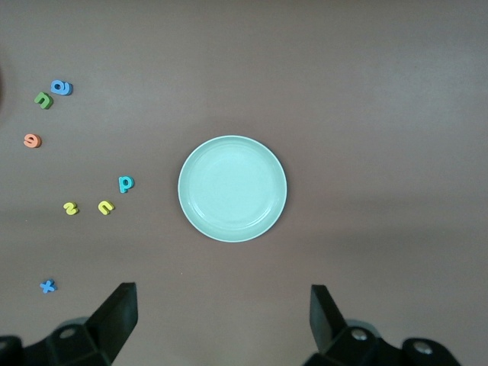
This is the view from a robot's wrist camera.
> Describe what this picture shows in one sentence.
A pale turquoise plate sits on a plain grayish-brown surface with several small colorful letter-shaped pieces to its left and black gripper parts at the bottom edge.
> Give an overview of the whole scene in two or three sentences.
A smooth grayish-brown surface fills the view, with a light turquoise plate near the middle. Small letter-like pieces in blue, green, orange and yellow are scattered on the left, while the right side is mostly empty. Two black gripper parts reach in from the bottom.
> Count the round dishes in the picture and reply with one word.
One
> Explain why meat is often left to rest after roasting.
Resting helps the meat hold on to more of its juices when it is sliced.
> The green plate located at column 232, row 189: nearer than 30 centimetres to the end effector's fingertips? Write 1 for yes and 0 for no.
0
